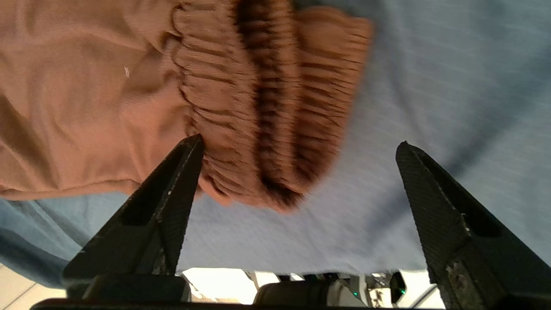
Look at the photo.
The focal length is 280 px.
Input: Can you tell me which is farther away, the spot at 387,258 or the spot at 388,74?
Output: the spot at 387,258
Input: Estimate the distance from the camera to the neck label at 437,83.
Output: This photo doesn't show any neck label.
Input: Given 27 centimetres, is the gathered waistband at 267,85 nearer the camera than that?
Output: yes
